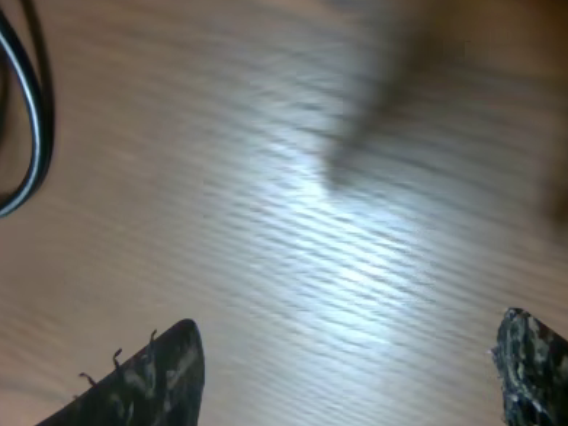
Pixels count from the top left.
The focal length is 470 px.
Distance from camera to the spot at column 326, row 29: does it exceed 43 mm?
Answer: yes
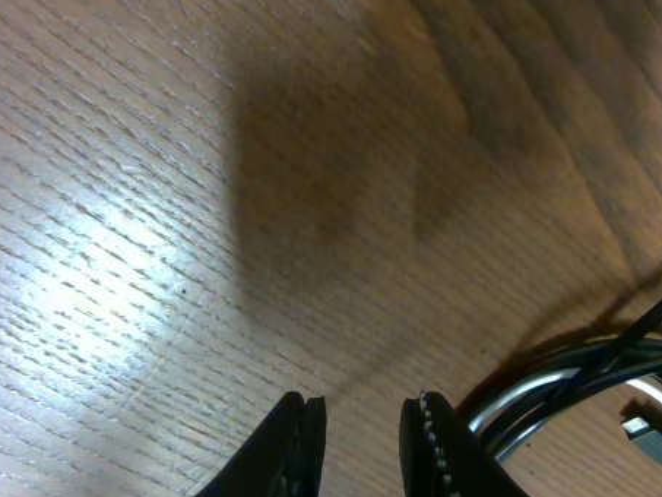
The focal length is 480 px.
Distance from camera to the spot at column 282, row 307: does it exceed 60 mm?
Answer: yes
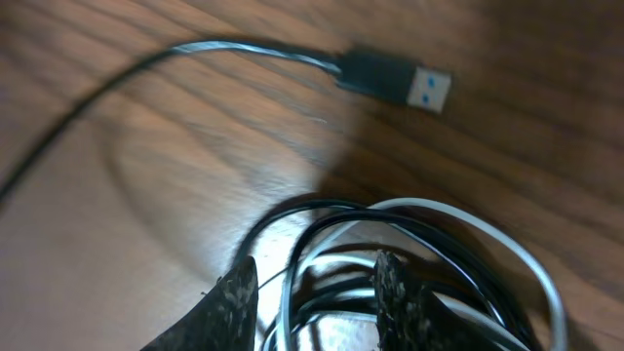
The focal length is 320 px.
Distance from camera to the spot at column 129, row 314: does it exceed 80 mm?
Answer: yes
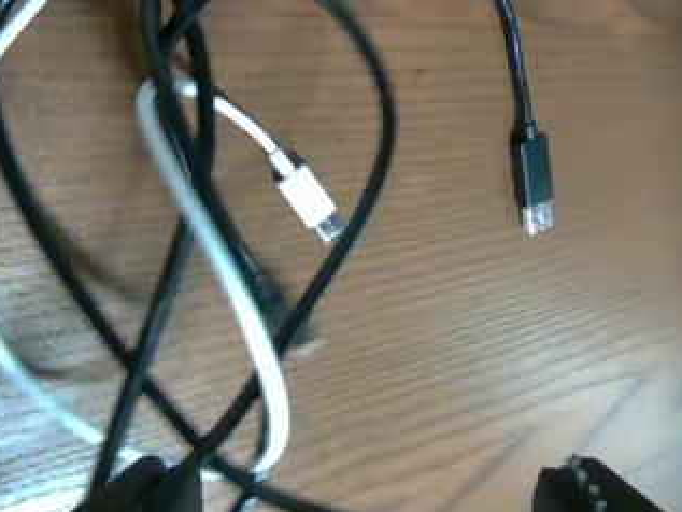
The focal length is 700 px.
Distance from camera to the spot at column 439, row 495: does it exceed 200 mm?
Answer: yes
